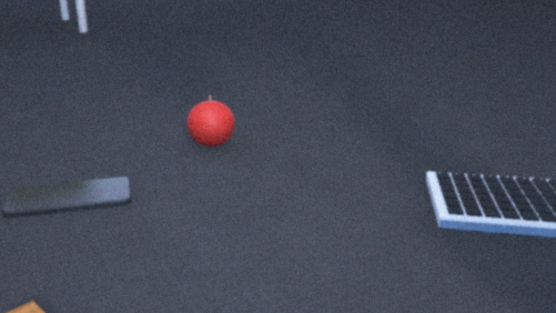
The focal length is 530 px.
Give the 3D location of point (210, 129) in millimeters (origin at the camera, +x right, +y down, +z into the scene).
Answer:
(-101, -40, 780)

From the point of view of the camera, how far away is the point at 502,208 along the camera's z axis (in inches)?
23.82

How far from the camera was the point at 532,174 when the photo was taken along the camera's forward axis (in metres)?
0.735

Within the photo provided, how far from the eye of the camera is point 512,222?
0.581m

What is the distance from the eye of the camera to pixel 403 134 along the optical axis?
0.880 metres

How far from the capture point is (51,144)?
0.818 meters

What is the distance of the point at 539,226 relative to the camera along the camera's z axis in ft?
1.891

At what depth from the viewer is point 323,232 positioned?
58.0 centimetres

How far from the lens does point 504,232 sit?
22.98 inches

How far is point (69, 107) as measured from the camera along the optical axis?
101.0cm
